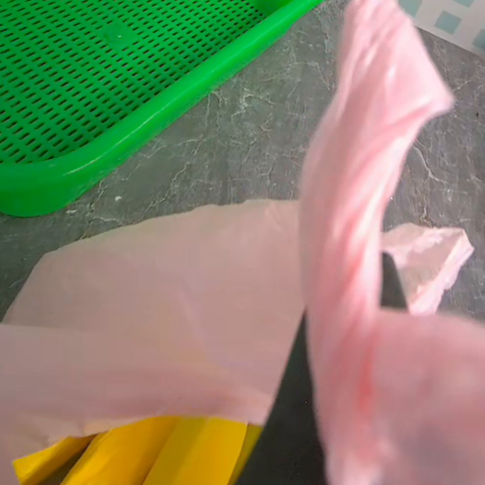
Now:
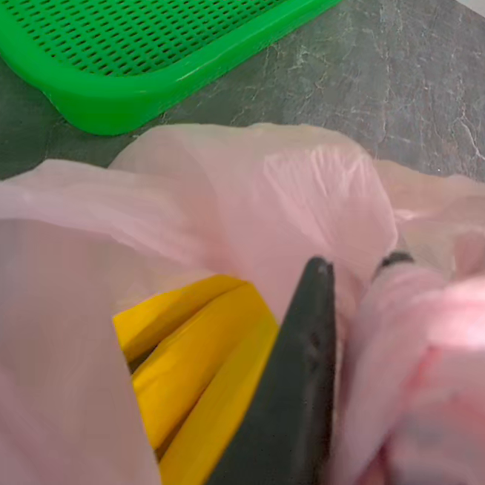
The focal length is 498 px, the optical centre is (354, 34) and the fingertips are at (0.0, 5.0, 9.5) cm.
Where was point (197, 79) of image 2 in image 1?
[134, 142]
